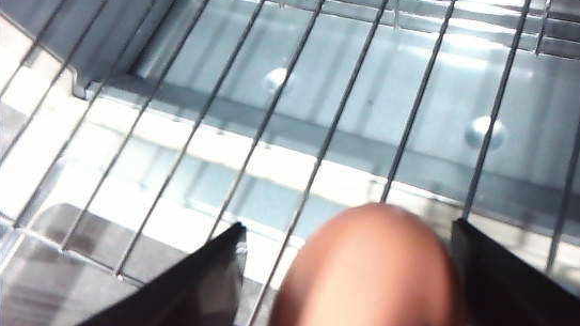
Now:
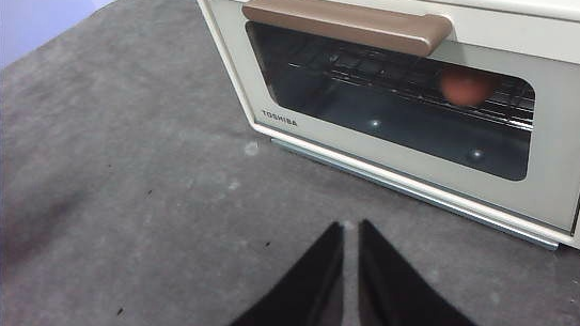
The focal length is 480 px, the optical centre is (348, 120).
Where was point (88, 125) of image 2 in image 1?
out of view
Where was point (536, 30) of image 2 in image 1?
out of view
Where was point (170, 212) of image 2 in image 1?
out of view
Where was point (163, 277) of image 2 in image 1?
out of view
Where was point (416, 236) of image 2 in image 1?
hidden
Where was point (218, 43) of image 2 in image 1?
out of view
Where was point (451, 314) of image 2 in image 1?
on the gripper
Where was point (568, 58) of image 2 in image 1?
out of view
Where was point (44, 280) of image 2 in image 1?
out of view
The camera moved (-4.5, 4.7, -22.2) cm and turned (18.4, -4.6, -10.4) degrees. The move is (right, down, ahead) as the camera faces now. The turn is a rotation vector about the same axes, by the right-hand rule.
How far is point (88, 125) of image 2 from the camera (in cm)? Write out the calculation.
Same point in image 1: out of view, so can't triangulate
Estimated depth: about 56.0 cm
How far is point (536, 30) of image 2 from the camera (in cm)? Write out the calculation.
Same point in image 1: out of view, so can't triangulate
Estimated depth: about 23.9 cm
